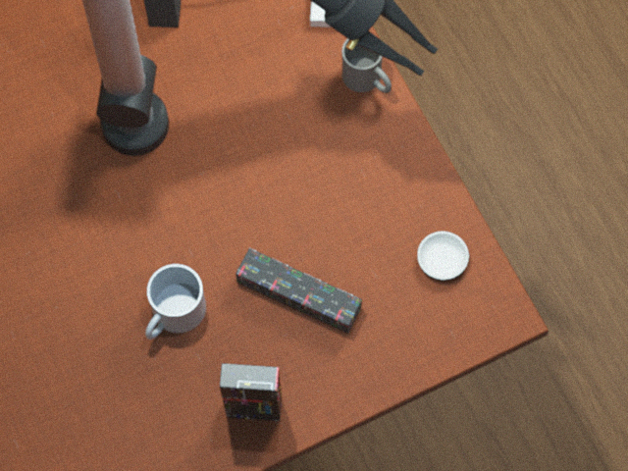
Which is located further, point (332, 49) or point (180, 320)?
point (332, 49)

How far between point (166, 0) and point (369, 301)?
1.977ft

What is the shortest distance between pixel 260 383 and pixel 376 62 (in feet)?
1.976

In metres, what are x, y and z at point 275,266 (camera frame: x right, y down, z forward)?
(-0.061, 0.049, 2.669)

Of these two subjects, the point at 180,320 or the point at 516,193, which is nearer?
the point at 180,320

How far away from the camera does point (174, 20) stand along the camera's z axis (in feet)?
9.333

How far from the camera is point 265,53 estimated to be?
2.853 meters

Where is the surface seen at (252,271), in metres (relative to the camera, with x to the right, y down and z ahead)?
(-0.097, 0.057, 2.666)

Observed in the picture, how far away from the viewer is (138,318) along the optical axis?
2684 millimetres

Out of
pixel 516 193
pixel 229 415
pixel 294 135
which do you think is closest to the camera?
pixel 229 415

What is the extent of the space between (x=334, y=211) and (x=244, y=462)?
0.440 meters

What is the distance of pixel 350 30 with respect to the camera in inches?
94.74

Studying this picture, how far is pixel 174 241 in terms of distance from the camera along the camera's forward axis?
2730mm

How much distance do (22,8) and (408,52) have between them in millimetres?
1030

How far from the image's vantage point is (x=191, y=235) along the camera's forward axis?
8.971 ft

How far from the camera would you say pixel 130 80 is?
2.586 metres

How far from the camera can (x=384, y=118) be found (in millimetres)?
2806
